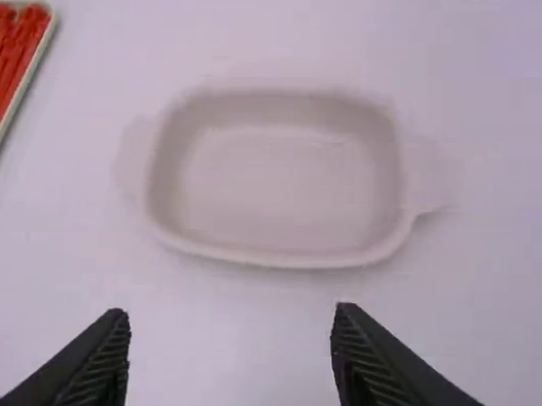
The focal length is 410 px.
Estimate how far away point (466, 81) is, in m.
0.352
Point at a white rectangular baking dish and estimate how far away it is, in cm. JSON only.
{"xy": [274, 255], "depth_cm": 26.9}
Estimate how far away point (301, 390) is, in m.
0.262
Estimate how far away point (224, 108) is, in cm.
34.2
